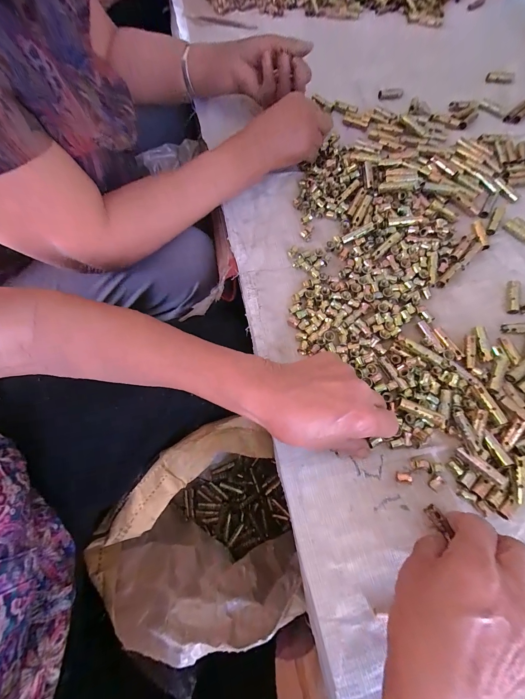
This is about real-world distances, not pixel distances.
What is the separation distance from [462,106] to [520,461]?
21.10 inches

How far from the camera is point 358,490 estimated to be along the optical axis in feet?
0.89

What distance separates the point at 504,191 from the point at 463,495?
40.3cm

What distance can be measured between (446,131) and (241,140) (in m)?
0.33

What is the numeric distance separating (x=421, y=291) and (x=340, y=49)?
55.4 centimetres

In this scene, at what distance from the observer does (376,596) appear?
0.774ft

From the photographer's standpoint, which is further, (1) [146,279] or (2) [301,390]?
(1) [146,279]

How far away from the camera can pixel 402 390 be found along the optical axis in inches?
11.73

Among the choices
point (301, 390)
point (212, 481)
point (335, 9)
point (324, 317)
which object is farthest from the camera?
point (335, 9)

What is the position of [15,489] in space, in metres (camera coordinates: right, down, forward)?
(-0.200, 0.113, 0.234)

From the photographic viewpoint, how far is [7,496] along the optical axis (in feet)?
0.74

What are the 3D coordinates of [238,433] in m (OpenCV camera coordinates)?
(-0.029, 0.097, 0.336)

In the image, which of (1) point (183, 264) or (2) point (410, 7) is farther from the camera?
(2) point (410, 7)

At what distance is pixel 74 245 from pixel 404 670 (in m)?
0.43

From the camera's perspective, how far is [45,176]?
247mm

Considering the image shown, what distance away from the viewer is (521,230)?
36.5cm

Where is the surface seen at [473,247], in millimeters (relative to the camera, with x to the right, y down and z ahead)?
(269, -130, 359)

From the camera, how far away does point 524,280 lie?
1.153 ft

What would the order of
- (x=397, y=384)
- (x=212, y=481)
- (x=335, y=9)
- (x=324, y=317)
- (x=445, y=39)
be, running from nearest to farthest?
(x=397, y=384) < (x=324, y=317) < (x=212, y=481) < (x=445, y=39) < (x=335, y=9)

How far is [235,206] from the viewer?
1.275ft

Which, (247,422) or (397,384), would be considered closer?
(397,384)

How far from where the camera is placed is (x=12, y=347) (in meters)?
0.23

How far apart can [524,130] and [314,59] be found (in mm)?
376
